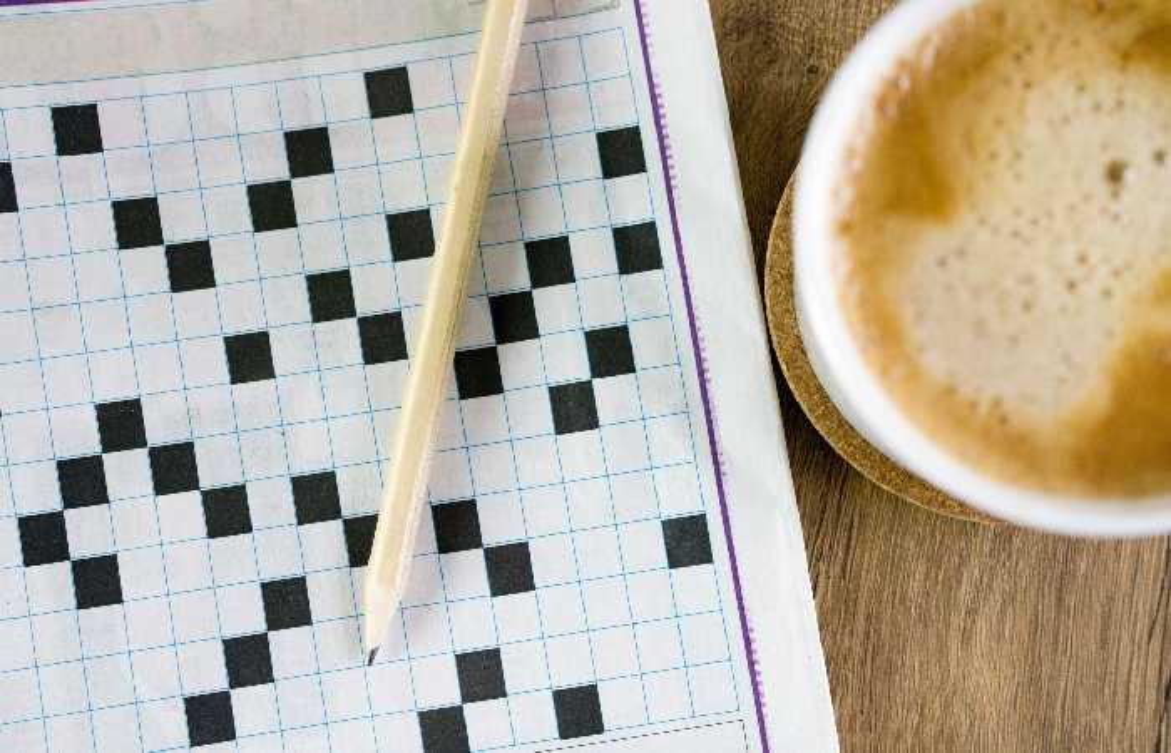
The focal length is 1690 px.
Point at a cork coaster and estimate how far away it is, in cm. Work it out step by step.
Location: (815, 390)
Opposite edges: (768, 240), (956, 517)
Size in the image = sqrt((956 - 768)**2 + (517 - 240)**2) = 335 px
Real size ~ 6.3 cm
Depth = focal length * real size / size in the image = 1690 * 6.3 / 335 = 31.8 cm
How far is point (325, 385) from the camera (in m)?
0.330
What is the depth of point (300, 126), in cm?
33.1
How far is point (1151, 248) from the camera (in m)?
0.277
